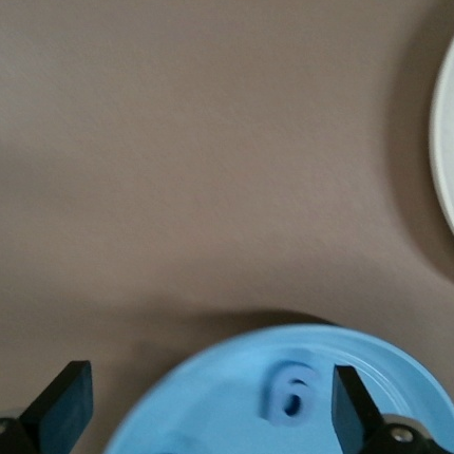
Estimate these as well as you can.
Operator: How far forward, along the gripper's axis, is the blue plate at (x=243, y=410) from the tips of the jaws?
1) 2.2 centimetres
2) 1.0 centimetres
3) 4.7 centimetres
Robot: 3) 4.7 centimetres
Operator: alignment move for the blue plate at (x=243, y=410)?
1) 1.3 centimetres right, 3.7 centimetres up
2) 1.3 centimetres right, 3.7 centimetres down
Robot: 2) 1.3 centimetres right, 3.7 centimetres down
